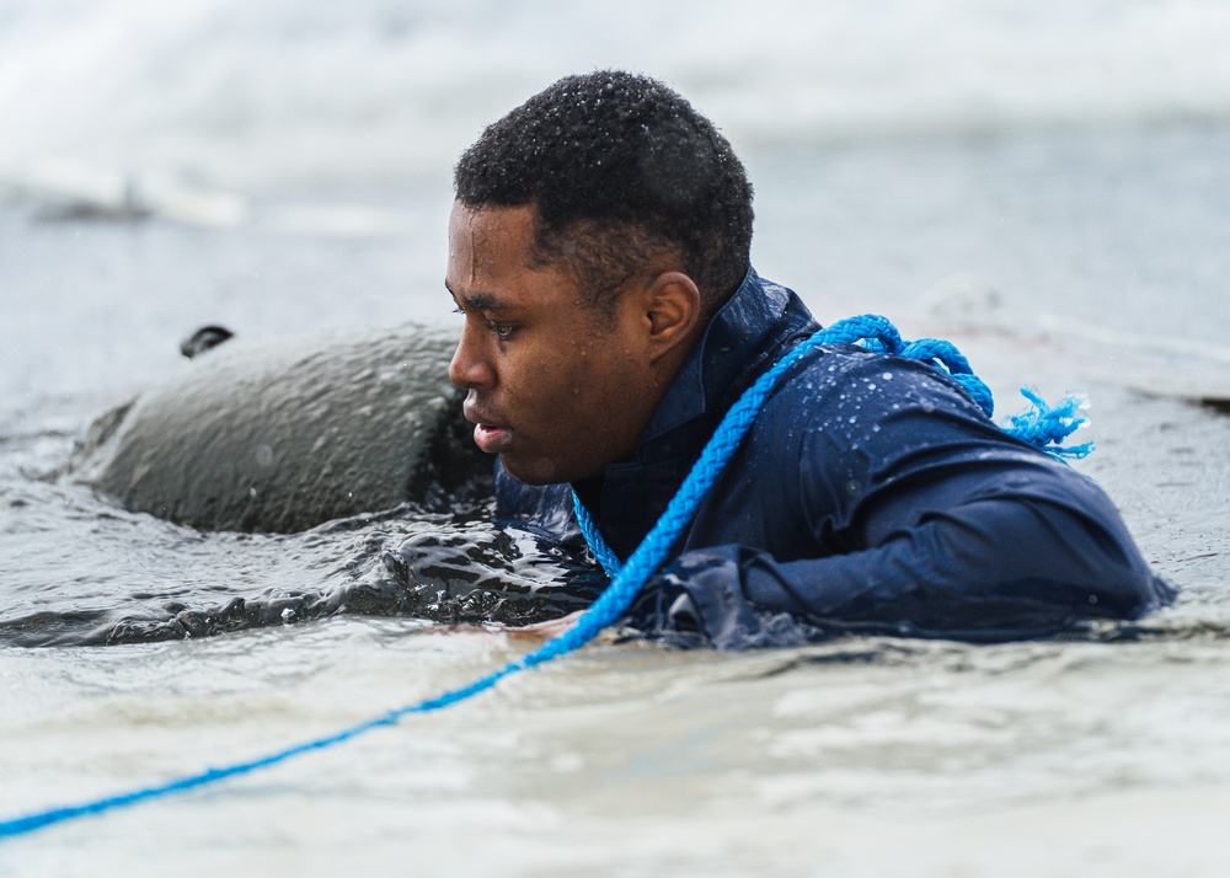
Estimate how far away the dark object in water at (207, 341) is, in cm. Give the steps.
Edge pixels: (180, 353), (228, 329)
Real size: about 18.8 cm
Size in the image = sqrt((228 - 180)^2 + (353 - 329)^2) = 54 px
Focal length: about 2960 px
Distance = focal length * real size / size in the image = 2960 * 18.8 / 54 = 1030.5 cm
